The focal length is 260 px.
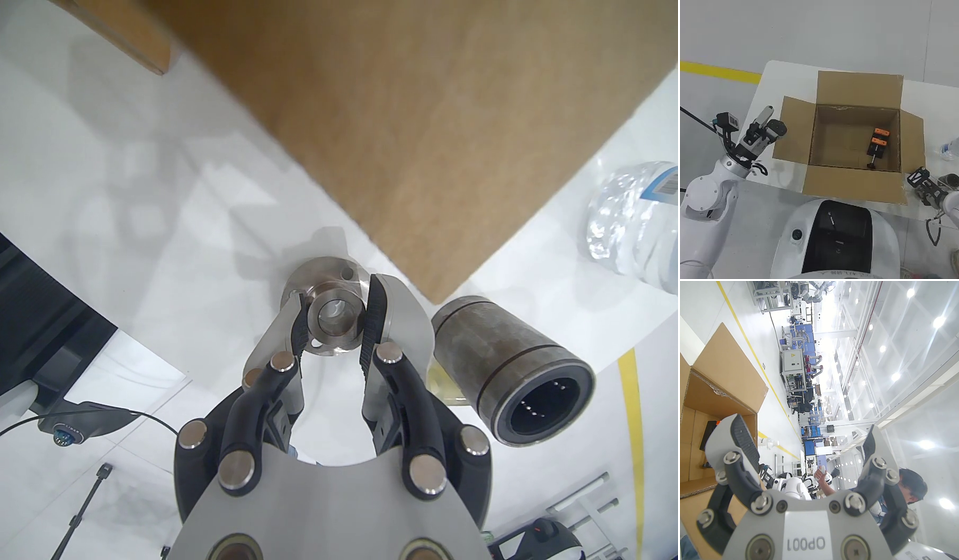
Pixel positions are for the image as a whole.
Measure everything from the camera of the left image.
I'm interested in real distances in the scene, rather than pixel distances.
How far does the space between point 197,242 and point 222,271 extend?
2.0 centimetres

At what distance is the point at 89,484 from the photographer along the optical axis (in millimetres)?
952

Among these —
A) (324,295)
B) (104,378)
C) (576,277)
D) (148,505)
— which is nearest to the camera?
(324,295)

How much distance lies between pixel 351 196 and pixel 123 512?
167.9 centimetres

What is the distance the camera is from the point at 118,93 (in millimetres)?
106

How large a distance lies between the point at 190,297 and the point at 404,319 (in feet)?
0.39

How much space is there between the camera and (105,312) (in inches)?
5.52

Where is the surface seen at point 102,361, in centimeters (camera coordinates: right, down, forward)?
(-39.2, 13.8, 41.0)

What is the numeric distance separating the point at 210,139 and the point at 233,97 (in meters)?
0.02

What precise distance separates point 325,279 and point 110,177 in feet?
0.38

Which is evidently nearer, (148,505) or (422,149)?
(422,149)

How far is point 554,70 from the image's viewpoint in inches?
4.79

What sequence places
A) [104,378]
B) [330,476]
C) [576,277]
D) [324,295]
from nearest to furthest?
[330,476], [324,295], [576,277], [104,378]

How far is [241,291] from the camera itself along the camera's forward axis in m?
0.15

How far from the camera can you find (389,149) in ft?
0.42

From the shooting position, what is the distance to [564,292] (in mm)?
174

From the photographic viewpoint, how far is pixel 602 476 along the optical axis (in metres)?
1.50

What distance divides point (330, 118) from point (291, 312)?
3.69 inches

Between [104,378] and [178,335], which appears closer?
[178,335]

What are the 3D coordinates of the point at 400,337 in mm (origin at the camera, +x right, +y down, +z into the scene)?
(23, 21, 92)

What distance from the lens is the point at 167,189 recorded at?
123 mm

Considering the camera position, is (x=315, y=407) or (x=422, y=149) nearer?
(x=422, y=149)

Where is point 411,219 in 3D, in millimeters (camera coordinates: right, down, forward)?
(43, -33, 143)
